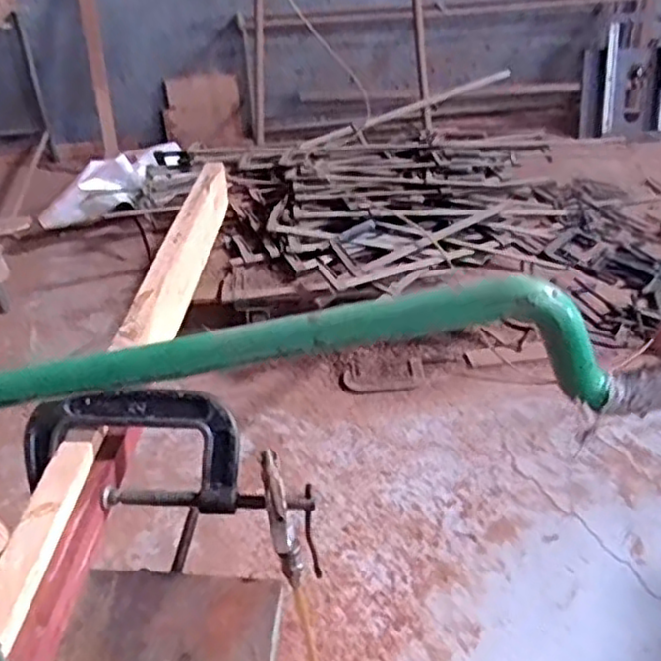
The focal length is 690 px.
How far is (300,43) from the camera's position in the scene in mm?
2621

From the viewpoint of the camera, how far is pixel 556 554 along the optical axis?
153.8cm

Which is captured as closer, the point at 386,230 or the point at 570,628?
the point at 570,628

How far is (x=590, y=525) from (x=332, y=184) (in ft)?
3.902

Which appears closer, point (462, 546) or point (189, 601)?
point (189, 601)

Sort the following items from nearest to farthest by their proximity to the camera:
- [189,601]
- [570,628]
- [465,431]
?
1. [189,601]
2. [570,628]
3. [465,431]

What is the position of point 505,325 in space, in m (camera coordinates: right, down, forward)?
(0.528, -0.016, 2.092)

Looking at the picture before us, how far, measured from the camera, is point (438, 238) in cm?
201.7

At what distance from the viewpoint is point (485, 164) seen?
7.573 ft

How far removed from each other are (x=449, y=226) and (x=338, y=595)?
1.111 meters

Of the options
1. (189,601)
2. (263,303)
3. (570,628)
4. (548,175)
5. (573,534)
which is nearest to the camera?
(189,601)

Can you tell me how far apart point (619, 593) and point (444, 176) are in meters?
1.278

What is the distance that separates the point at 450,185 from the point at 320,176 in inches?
16.11

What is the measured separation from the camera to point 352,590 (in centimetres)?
148.2

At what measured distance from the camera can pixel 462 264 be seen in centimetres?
199.4

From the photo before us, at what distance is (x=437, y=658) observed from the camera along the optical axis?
1.370 meters

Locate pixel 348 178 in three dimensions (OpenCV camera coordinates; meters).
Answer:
(0.056, -0.471, 2.144)

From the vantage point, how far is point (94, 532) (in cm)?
58.1

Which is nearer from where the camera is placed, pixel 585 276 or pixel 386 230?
pixel 386 230

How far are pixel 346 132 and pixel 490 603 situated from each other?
168.5cm

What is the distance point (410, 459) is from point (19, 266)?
1598 millimetres

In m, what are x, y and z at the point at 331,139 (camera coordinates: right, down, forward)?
(0.005, -0.681, 2.463)

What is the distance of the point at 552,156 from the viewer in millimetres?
2555
